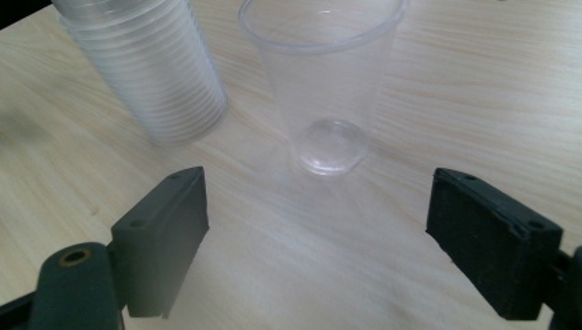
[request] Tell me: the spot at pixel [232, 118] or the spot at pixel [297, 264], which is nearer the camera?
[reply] Closer: the spot at pixel [297, 264]
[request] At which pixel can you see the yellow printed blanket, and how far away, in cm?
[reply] No yellow printed blanket in view, so I can't say.
